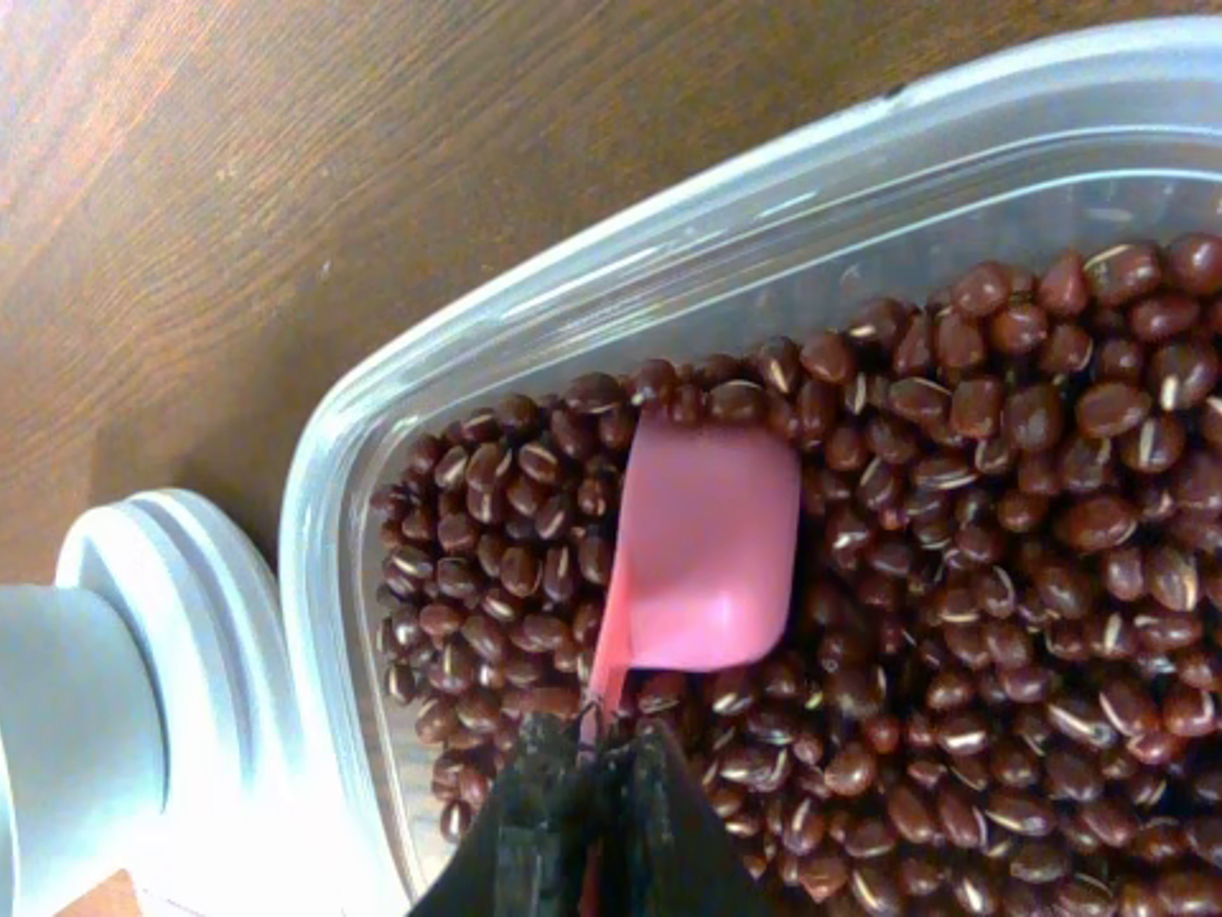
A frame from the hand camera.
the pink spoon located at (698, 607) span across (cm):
2.4
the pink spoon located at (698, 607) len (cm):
3.4
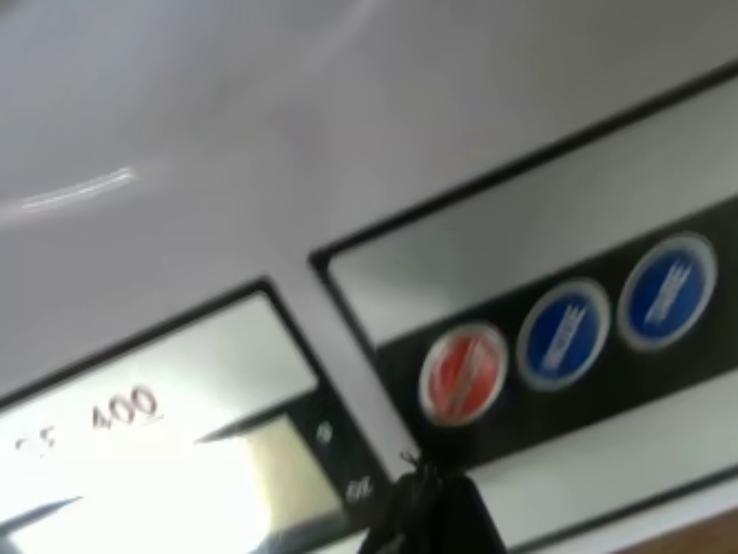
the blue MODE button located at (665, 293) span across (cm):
1.1
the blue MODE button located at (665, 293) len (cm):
1.7
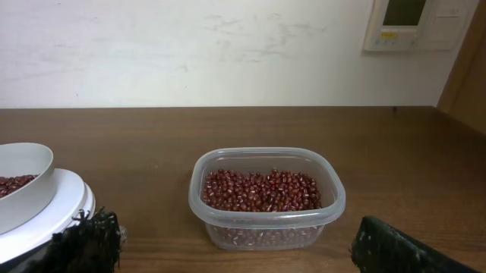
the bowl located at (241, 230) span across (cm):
15.3
